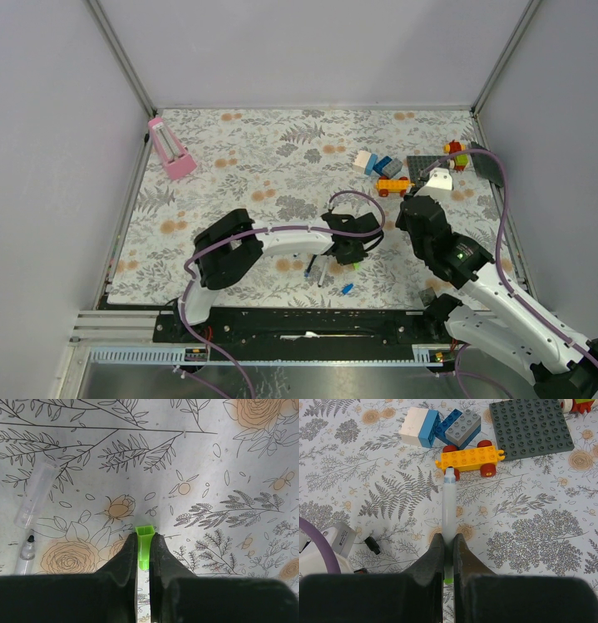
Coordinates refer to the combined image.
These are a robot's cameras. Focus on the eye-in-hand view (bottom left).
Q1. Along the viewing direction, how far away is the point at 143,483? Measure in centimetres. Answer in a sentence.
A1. The point at 143,483 has a depth from the camera of 13 cm.

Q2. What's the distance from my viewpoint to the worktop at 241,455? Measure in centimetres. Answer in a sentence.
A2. In camera coordinates, the worktop at 241,455 has a depth of 14 cm.

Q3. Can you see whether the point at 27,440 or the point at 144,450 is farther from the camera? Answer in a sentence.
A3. Between the point at 27,440 and the point at 144,450, the object deeper in the scene is the point at 144,450.

